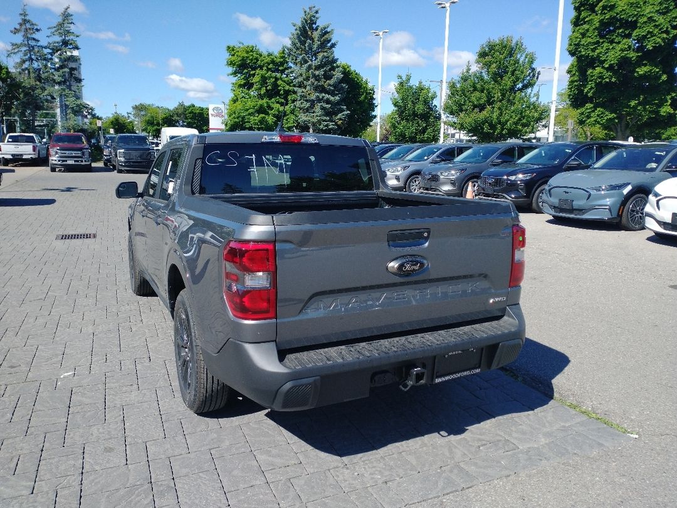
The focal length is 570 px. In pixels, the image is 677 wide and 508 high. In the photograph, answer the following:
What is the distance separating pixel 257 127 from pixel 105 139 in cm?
1368

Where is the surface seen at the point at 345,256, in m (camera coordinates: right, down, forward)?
(0.03, 0.01, 2.97)

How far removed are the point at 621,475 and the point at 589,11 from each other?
1256 inches

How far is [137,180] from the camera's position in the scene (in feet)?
84.8

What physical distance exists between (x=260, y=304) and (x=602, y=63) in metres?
30.7

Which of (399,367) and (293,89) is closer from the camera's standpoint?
(399,367)

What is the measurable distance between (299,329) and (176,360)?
1.55 m

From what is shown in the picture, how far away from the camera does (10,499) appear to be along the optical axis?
9.48 feet

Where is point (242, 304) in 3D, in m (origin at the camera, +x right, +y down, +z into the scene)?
(-0.48, 0.26, 2.88)

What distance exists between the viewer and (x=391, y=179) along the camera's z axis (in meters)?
18.7

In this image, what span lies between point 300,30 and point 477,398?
4928 centimetres

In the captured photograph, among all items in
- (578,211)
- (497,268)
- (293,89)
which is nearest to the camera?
(497,268)

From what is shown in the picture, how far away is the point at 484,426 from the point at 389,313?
1.18m

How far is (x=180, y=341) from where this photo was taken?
395 cm

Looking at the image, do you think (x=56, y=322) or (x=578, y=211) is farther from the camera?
(x=578, y=211)

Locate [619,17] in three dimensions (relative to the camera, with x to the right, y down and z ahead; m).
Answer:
(13.71, -11.51, 27.75)

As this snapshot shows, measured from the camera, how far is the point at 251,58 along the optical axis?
57.8 meters

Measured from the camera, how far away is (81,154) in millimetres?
29703

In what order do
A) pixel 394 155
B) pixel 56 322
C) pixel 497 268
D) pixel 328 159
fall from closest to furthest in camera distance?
pixel 497 268 → pixel 328 159 → pixel 56 322 → pixel 394 155

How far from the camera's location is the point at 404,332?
130 inches

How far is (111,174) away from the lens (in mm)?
29891

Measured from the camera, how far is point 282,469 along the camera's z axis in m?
3.21

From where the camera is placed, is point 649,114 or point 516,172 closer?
point 516,172
